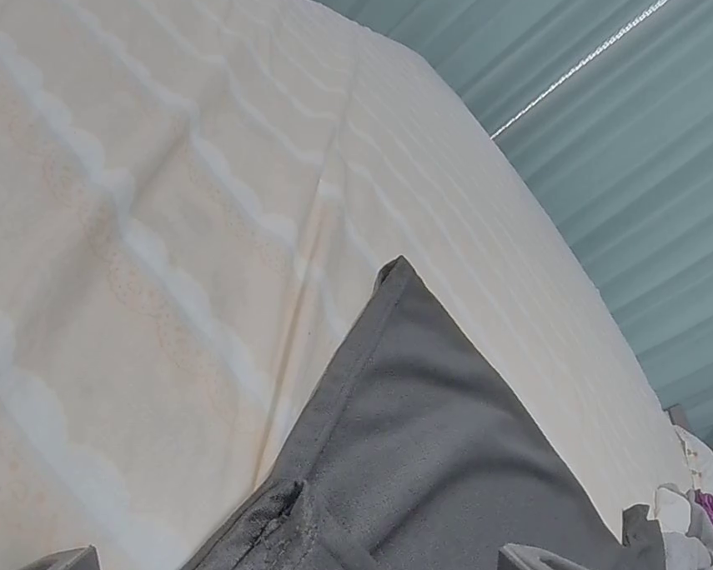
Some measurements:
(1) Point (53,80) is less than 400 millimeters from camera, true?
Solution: yep
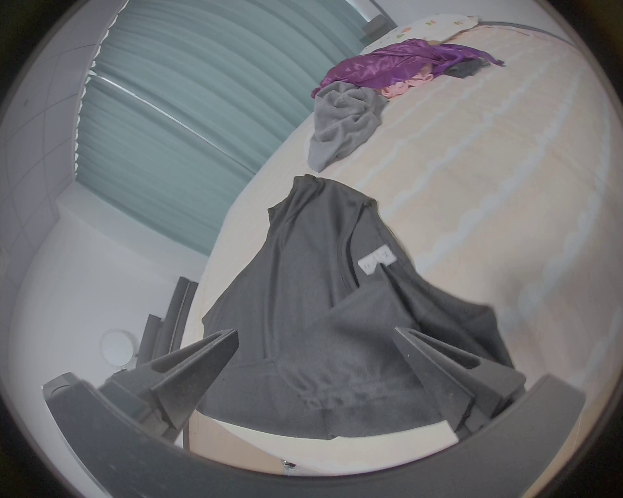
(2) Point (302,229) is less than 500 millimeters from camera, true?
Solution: yep
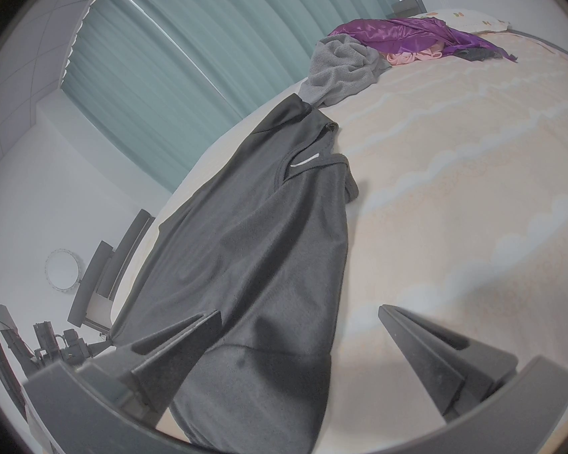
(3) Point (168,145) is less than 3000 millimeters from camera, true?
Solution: yep
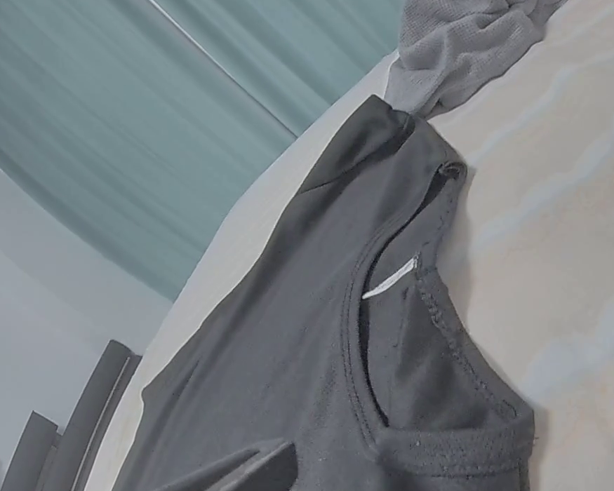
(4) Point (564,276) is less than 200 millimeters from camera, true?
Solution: yep
